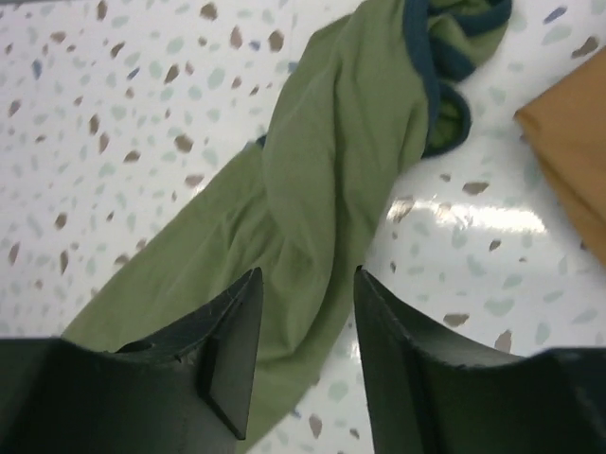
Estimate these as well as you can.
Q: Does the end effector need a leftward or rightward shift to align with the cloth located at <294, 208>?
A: Left.
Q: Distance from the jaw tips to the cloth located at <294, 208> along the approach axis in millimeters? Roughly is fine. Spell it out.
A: One hundred eight millimetres.
